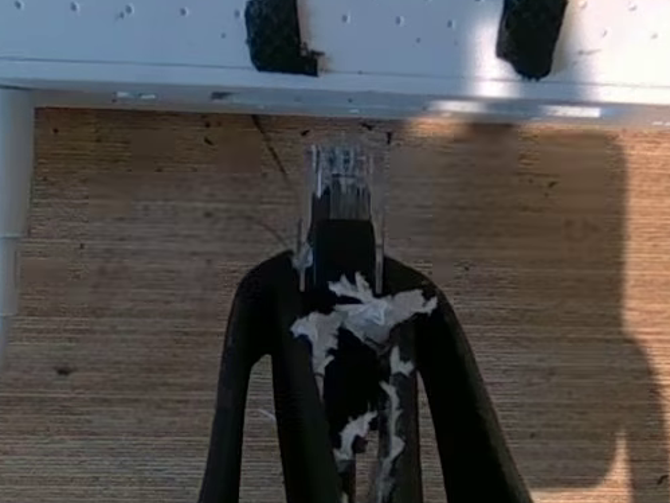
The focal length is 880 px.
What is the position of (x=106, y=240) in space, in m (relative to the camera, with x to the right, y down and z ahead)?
(-0.035, -0.002, 0.133)

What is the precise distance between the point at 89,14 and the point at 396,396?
0.183 ft

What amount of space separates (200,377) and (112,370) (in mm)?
14

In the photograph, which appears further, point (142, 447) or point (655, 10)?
point (142, 447)

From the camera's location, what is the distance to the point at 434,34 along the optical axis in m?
0.104

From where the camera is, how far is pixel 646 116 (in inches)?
5.02

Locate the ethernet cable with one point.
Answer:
(344, 190)

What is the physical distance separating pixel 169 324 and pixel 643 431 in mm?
81

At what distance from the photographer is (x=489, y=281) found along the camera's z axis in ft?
0.471

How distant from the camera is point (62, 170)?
13.1 centimetres

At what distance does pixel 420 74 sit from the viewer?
0.105 meters

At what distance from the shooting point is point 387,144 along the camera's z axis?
0.455 feet

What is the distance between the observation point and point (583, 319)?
0.482ft

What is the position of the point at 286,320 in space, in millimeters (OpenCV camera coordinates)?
(-6, 9, 107)

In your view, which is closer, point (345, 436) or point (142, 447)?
point (345, 436)

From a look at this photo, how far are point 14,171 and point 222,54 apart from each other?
1.31 inches

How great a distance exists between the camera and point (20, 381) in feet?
0.432

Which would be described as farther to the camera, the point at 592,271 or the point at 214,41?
the point at 592,271
